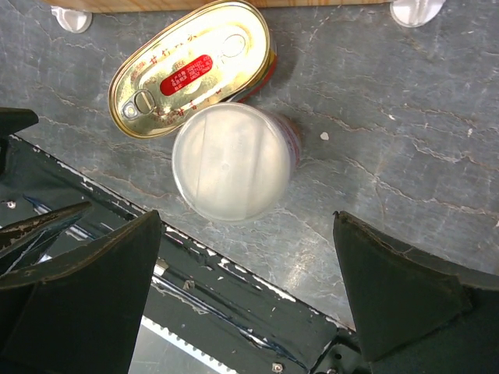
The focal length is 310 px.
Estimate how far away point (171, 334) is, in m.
0.340
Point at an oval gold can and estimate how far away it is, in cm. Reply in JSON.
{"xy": [214, 56], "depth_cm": 23.3}
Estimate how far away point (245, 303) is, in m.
0.312
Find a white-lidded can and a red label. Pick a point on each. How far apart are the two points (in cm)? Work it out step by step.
White-lidded can: pixel (236, 156), depth ≈ 15.8 cm
Red label: pixel (201, 65), depth ≈ 23.7 cm
Gap in the image plane ≈ 8.5 cm
Depth gap = 23.7 - 15.8 = 7.9 cm
Total distance = sqrt(gap in the image plane^2 + depth gap^2) = sqrt(8.5^2 + 7.9^2) = 11.6 cm
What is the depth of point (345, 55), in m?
0.247
